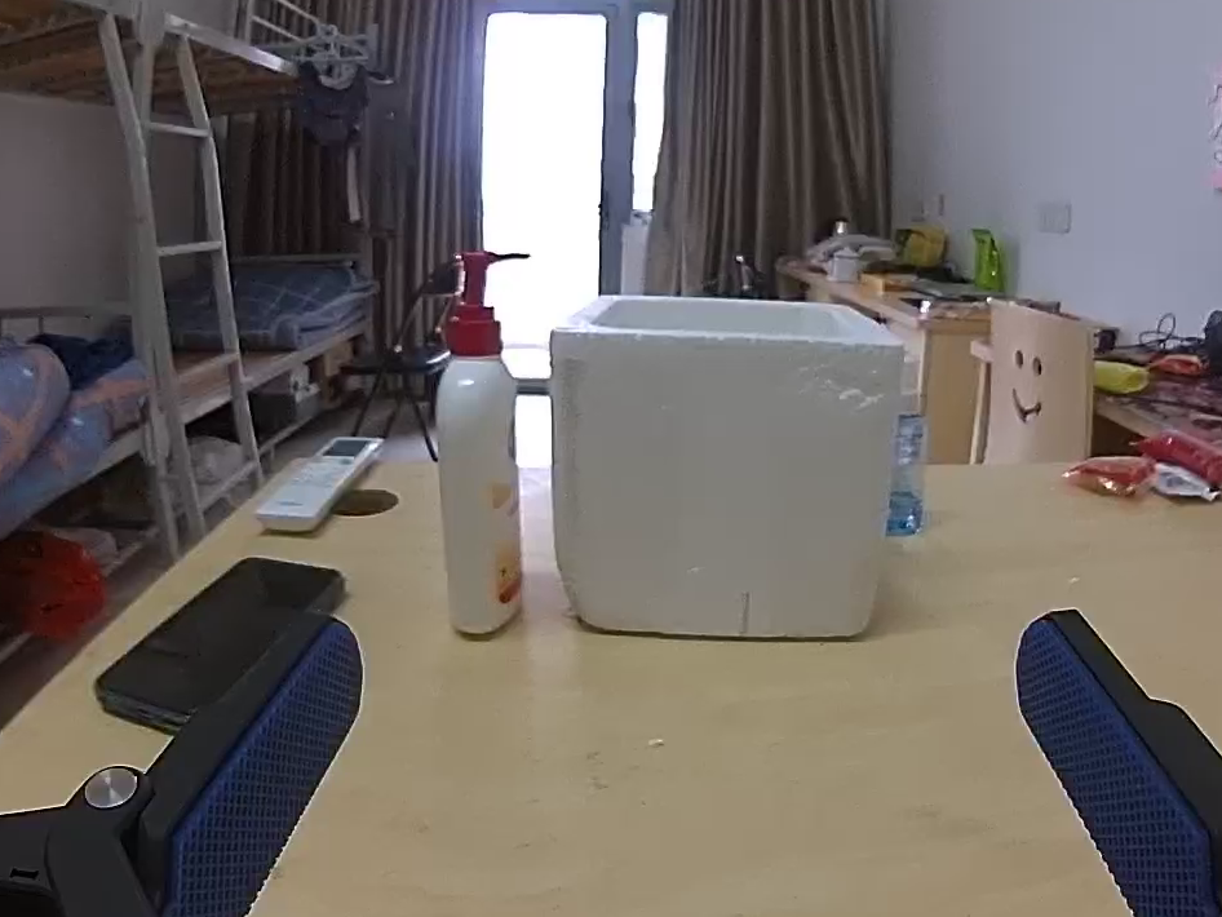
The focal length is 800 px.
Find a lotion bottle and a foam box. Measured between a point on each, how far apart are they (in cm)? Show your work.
Lotion bottle: at (478, 463), depth ≈ 38.1 cm
Foam box: at (727, 463), depth ≈ 38.7 cm
Difference in the image plane ≈ 12.2 cm
Depth difference = 38.7 − 38.1 = 0.6 cm
Distance = √(difference in the image plane² + depth difference²) = √(12.2² + 0.6²) = 12.2 cm
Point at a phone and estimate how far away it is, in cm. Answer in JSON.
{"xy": [217, 643], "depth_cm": 34.0}
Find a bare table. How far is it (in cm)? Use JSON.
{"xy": [682, 882], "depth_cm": 23.9}
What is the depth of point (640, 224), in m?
3.892
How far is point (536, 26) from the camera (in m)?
3.680
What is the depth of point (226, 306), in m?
1.847
